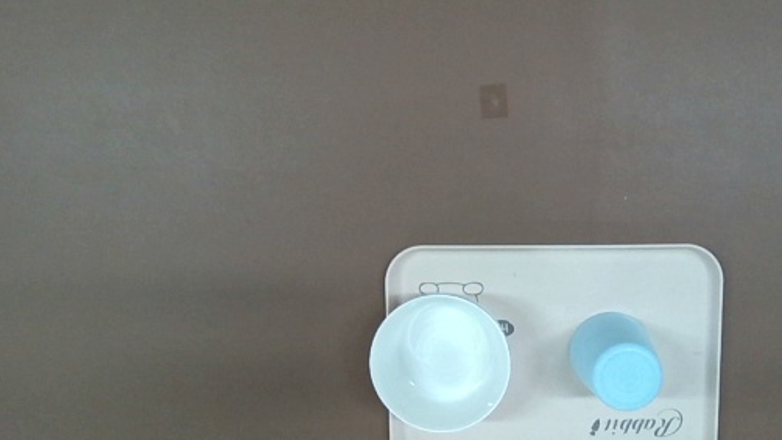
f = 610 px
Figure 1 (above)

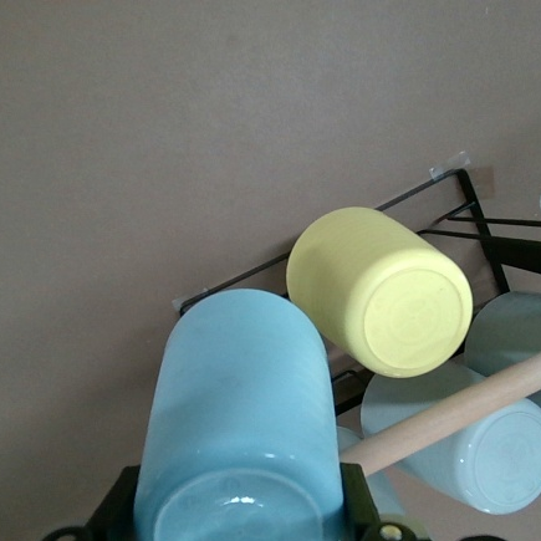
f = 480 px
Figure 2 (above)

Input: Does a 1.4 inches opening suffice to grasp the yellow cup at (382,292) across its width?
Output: No
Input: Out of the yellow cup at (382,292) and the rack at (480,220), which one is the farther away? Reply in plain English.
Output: Of the yellow cup at (382,292) and the rack at (480,220), the more distant from the viewpoint is the rack.
